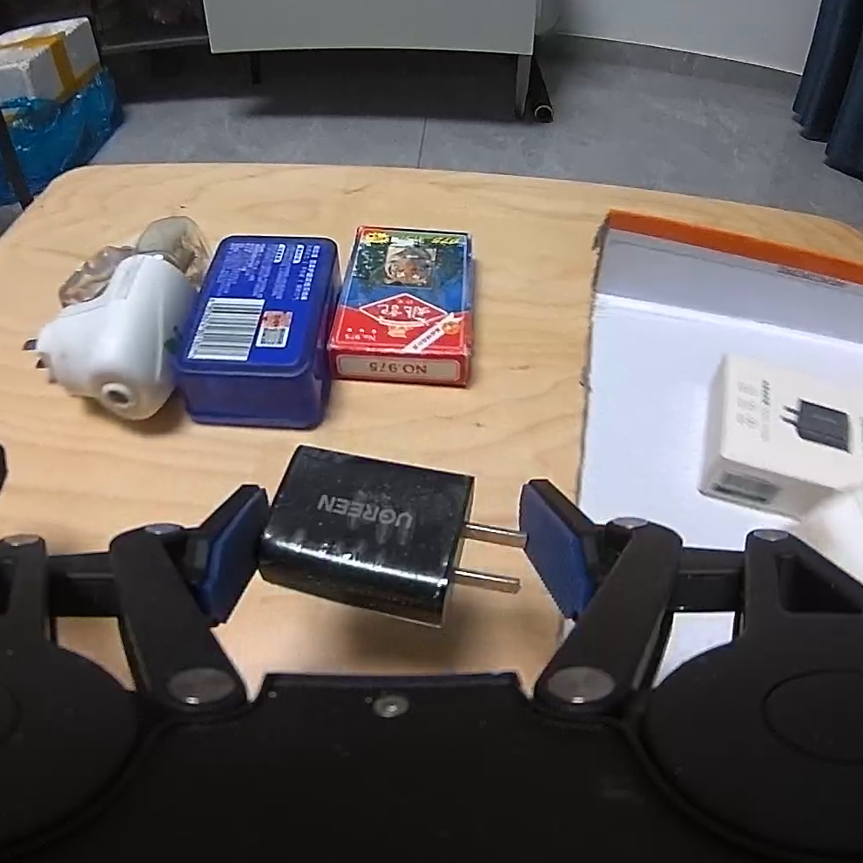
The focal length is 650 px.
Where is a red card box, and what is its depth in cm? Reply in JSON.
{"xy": [405, 305], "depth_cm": 27.8}
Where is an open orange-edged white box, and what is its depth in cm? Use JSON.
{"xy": [648, 428], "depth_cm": 24.9}
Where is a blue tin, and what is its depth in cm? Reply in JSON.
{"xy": [257, 331], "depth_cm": 25.1}
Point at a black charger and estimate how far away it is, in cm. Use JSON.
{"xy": [360, 531], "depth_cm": 12.6}
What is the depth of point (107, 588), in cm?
8.4
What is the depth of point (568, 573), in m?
0.10
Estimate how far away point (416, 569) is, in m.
0.12
